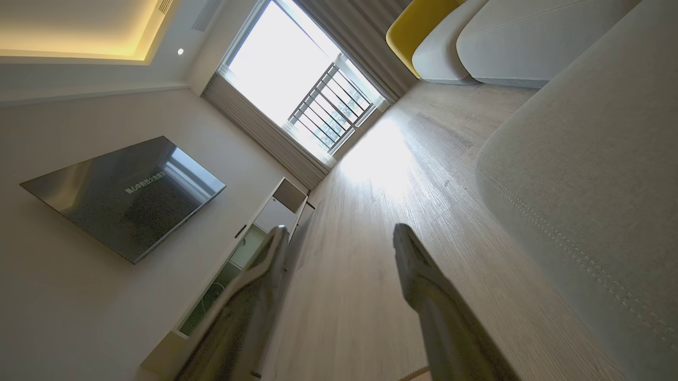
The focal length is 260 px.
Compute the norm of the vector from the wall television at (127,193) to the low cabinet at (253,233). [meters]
Around 0.841 m, point to point.
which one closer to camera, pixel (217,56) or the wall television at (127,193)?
That would be the wall television at (127,193).
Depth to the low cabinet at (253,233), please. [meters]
That's 1.898 m.
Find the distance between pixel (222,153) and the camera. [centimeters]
That's 292.3 cm.
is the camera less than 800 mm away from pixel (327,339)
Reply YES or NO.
NO
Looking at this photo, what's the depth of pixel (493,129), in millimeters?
1157 mm, roughly.
